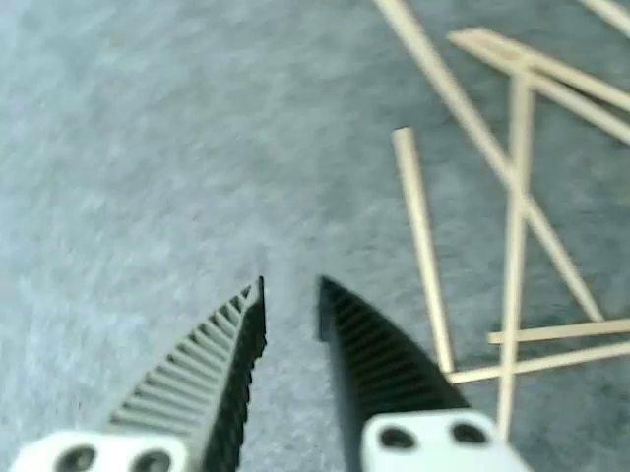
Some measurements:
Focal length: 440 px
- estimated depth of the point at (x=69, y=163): 23.2 cm
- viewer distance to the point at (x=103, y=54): 22.1 cm
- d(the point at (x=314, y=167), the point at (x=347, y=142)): 2.1 cm
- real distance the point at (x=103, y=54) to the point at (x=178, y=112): 4.6 cm
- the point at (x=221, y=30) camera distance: 21.5 cm
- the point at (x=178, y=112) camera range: 22.4 cm
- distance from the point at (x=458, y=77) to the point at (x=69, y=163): 20.1 cm
